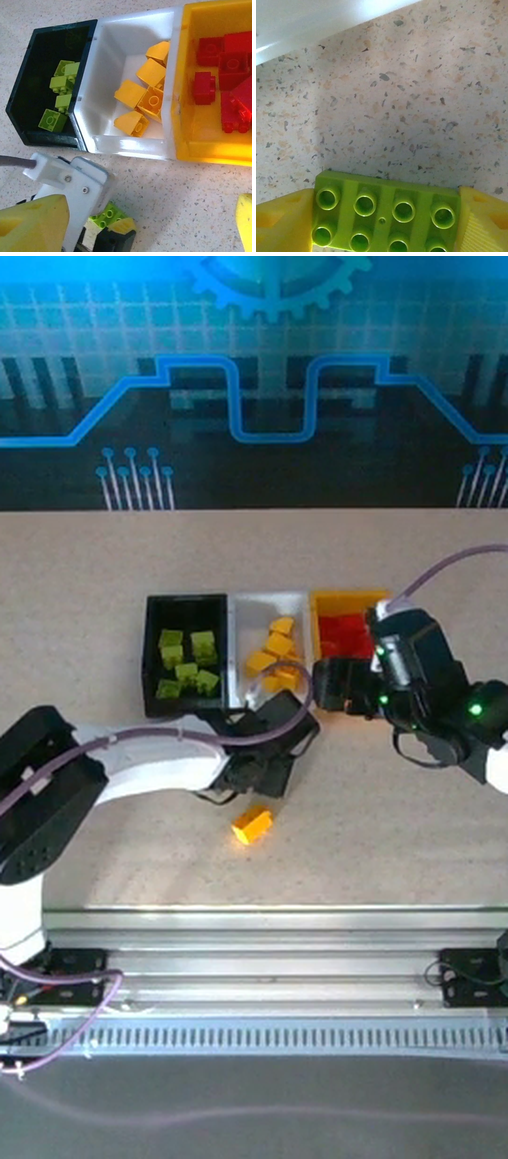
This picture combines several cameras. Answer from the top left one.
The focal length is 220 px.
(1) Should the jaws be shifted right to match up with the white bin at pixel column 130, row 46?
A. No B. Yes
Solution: A
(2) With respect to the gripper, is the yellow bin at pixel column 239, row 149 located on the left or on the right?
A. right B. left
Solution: A
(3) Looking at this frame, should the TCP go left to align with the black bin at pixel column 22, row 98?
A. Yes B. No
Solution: A
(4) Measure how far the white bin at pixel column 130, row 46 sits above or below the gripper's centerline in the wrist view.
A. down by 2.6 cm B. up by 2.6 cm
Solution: B
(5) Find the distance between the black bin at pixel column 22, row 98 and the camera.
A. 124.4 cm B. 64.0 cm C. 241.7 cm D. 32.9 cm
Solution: D
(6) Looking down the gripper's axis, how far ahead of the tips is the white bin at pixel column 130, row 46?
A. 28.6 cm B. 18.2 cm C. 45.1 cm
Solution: A
